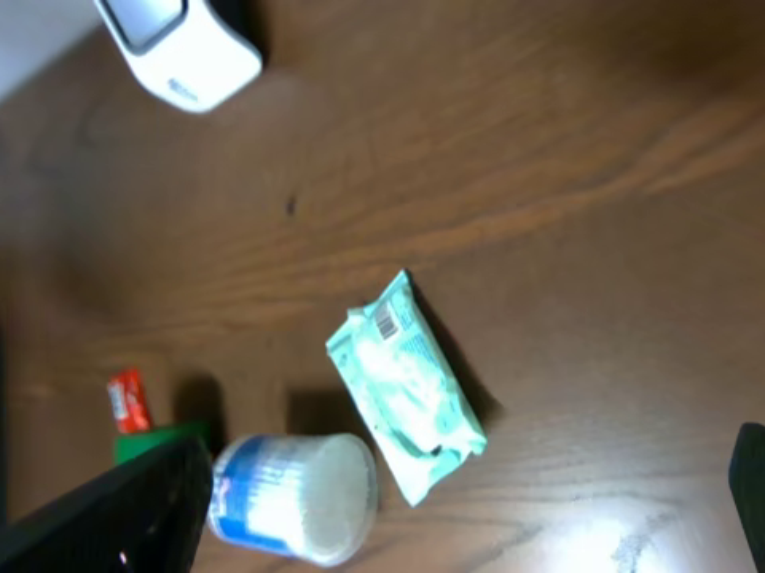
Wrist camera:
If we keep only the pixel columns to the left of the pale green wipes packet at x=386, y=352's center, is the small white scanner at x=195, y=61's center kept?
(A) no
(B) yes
B
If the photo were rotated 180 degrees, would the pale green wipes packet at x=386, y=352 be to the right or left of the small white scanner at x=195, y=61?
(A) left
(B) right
A
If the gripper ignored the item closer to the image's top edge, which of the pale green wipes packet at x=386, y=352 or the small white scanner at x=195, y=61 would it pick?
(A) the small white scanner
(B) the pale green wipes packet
B
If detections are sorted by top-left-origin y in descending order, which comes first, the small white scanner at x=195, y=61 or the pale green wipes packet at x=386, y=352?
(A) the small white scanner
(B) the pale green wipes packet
B
